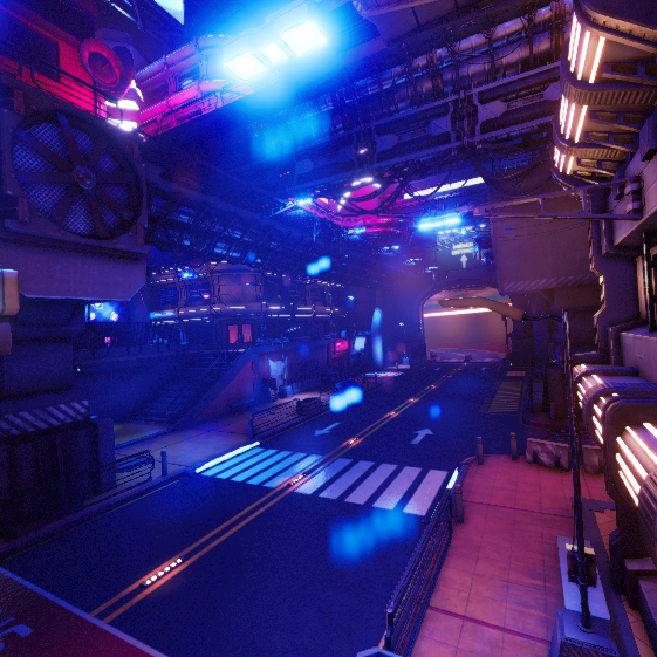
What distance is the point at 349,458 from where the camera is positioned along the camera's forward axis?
1720 centimetres

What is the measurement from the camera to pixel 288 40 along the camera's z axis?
7.60ft

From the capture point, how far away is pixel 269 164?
75.7 ft

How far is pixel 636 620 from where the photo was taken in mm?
7044

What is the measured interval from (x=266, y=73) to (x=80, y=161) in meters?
11.8

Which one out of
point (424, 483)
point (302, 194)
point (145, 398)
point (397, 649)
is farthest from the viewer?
point (145, 398)

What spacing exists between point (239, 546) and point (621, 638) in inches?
340

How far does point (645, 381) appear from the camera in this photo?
5.57m

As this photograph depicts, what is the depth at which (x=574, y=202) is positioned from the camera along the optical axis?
18.2 metres

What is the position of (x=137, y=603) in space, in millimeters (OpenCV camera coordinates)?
(-4300, 6199, 8570)

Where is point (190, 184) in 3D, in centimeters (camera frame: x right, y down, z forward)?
(-605, -633, 1638)

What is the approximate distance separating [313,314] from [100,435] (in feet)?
118

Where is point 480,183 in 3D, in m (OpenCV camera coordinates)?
(20.68, -19.74, 50.41)

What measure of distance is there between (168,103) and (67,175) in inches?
1476

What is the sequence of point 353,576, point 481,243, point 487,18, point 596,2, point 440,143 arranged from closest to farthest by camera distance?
1. point 596,2
2. point 353,576
3. point 487,18
4. point 440,143
5. point 481,243

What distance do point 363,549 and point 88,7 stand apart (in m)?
47.8

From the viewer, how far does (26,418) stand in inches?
507

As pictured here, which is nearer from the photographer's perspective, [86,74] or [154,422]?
[154,422]

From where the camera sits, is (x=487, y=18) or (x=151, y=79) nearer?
(x=487, y=18)

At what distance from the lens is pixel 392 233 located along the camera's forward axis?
4759 cm

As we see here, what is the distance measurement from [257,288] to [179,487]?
27715 mm

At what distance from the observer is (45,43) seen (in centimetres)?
3042

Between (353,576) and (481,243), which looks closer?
(353,576)
